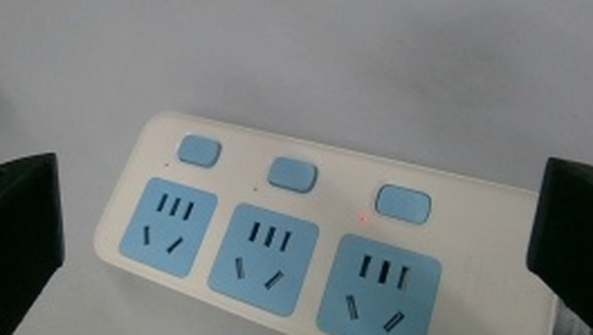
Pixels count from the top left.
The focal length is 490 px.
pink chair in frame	no
